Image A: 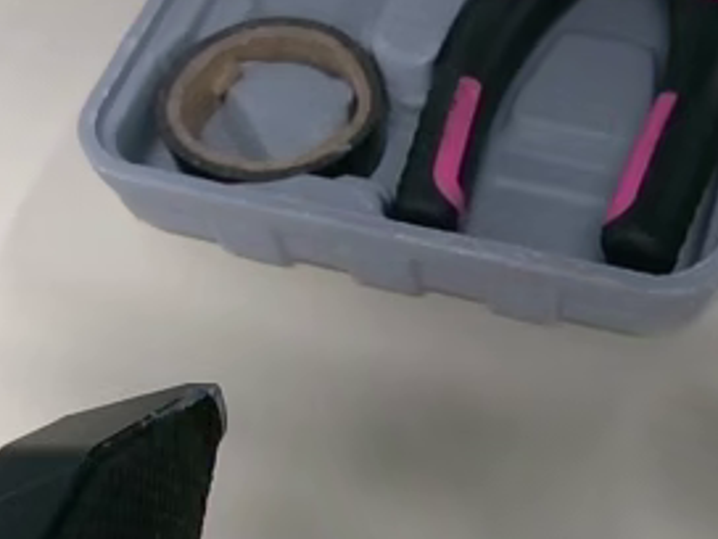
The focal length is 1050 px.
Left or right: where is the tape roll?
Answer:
Left.
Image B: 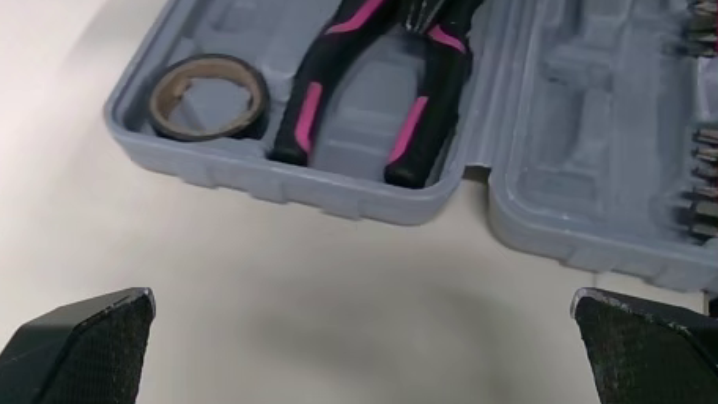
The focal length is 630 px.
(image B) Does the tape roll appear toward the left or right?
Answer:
Left.
